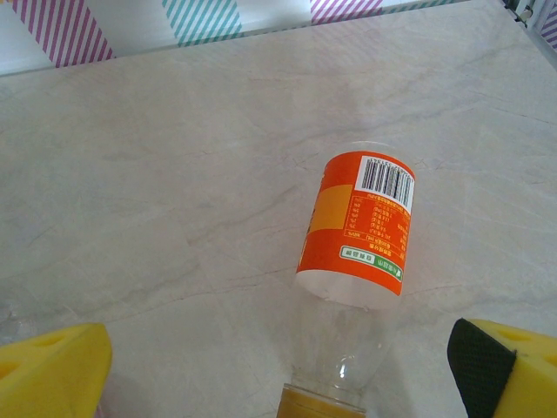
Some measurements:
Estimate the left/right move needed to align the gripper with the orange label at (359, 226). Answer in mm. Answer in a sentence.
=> My estimate is 42 mm to the right.
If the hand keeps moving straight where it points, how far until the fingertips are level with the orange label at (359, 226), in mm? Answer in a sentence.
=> It's 86 mm.
